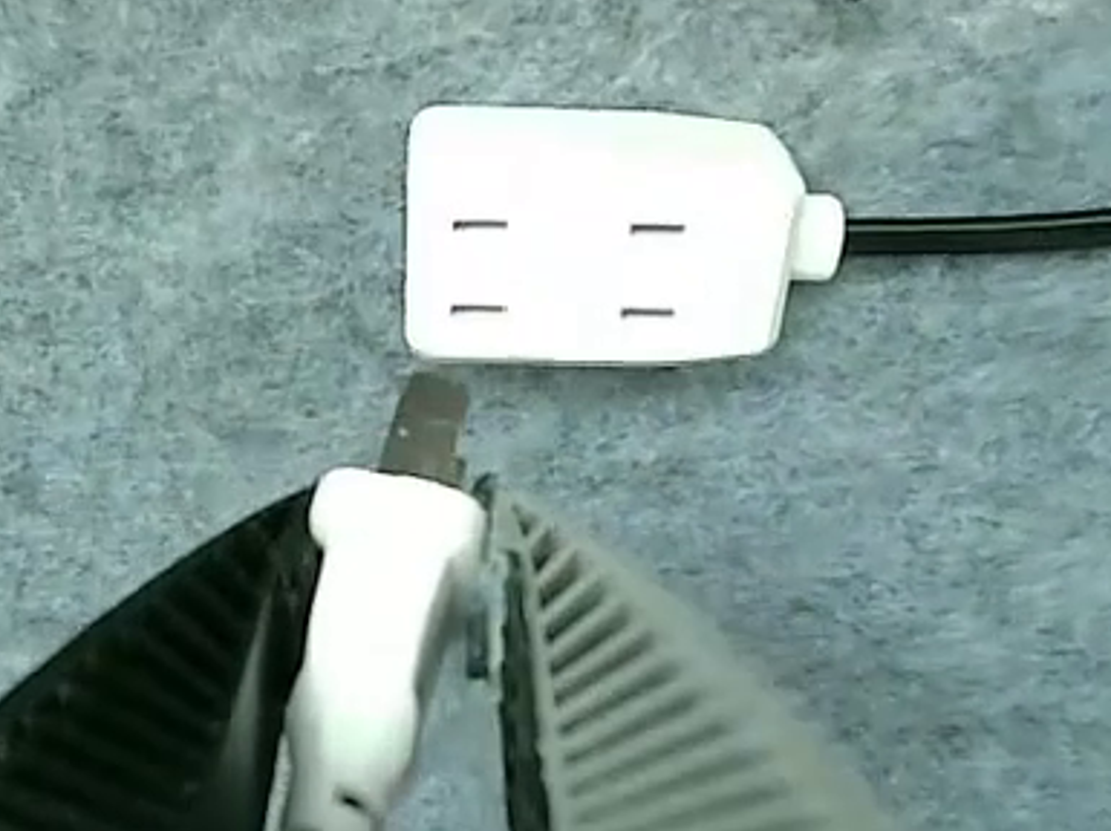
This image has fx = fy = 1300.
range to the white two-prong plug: 11.7 cm
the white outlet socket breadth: 3.3 cm
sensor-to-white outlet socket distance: 16.4 cm
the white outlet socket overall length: 5.9 cm
